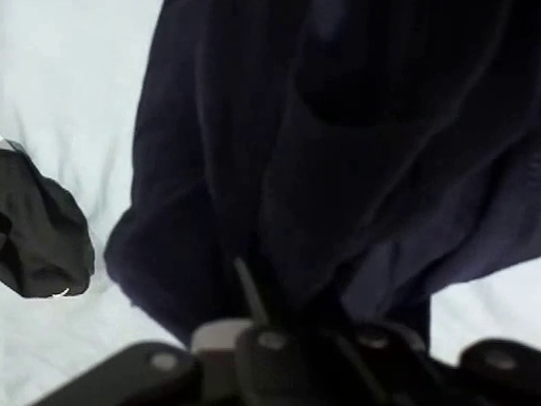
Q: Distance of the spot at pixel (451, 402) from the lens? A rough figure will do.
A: roughly 108 mm
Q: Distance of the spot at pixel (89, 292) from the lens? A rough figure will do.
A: roughly 804 mm
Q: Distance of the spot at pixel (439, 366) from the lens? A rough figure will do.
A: roughly 134 mm
